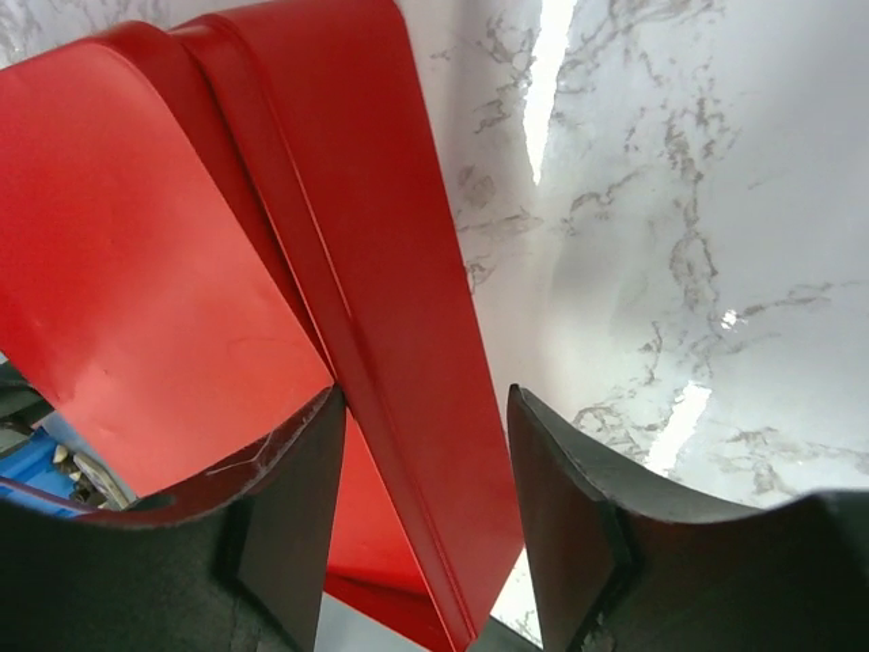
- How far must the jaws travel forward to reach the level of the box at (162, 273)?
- 2.3 centimeters.
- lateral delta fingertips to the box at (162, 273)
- Left by 7.1 centimeters.
